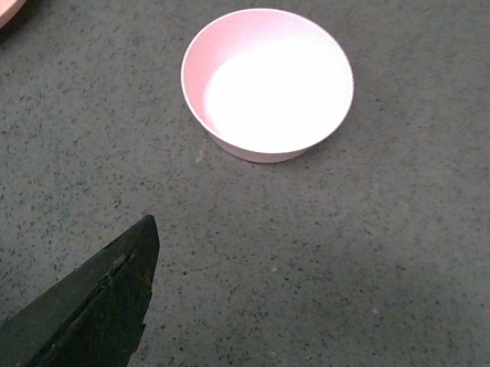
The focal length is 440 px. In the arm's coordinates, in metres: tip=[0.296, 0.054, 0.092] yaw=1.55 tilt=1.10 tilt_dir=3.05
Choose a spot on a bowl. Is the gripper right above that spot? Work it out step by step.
Bowl: pixel (268, 78)
Where the gripper would land: (258, 341)
Gap right in the picture: about -0.004 m
Gap up in the picture: about 0.194 m
Picture right, in the arm's axes = (cos(yaw), sin(yaw)) = (cos(1.55), sin(1.55)) = (0.021, 1.000)
Picture up, in the arm's axes = (-sin(yaw), cos(yaw)) = (-1.000, 0.021)
Move = gap right * picture right + gap up * picture up = -0.004 * (0.021, 1.000) + 0.194 * (-1.000, 0.021) = (-0.194, 0.000) m
New position = tip + move = (0.296, 0.054) + (-0.194, 0.000) = (0.102, 0.054) m
Distance to move = sqrt((-0.194)^2 + 0.000^2) = 0.194 m
Lined up (within 0.02 m)? 0.194 >= 0.02, so no
